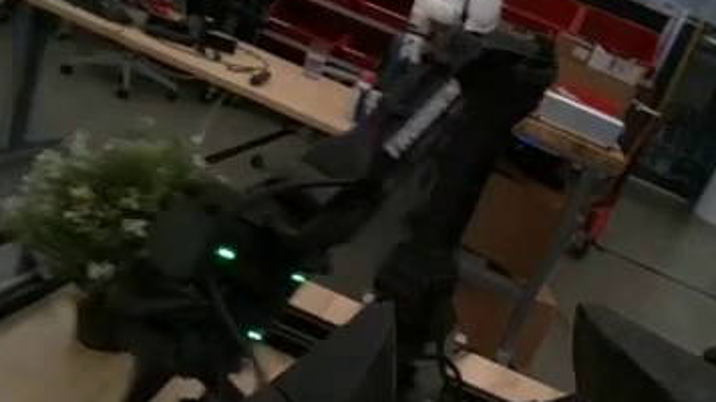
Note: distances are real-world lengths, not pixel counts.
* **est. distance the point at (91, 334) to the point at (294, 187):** 29.1 centimeters.
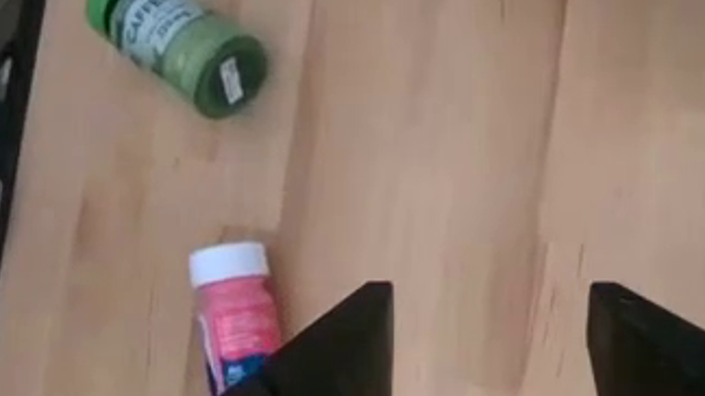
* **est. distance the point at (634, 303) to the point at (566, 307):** 23.5 centimeters.
